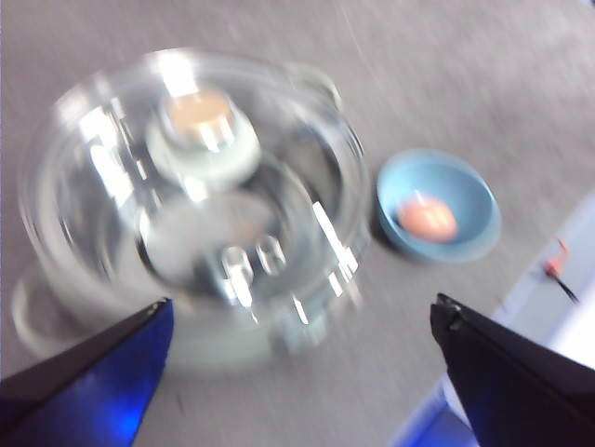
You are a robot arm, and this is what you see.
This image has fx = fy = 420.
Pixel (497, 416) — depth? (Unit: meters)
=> Around 0.053 m.
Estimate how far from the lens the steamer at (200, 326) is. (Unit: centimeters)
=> Looks like 26.1 cm.
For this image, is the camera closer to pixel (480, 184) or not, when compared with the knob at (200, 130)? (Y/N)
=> N
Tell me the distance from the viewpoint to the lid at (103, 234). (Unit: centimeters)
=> About 33.9 cm.
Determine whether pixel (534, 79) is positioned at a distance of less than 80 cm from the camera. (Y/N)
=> Y
